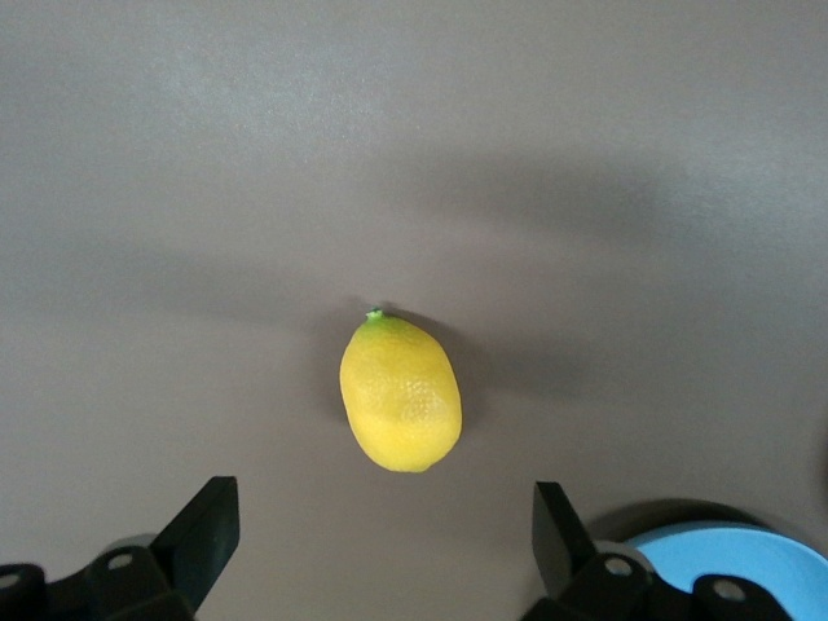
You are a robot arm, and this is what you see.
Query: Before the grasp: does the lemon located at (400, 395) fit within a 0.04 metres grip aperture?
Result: No.
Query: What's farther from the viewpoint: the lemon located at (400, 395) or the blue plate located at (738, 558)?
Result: The blue plate.
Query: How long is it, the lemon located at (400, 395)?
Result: 0.091 metres.
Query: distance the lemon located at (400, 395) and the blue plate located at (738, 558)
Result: 0.269 metres.
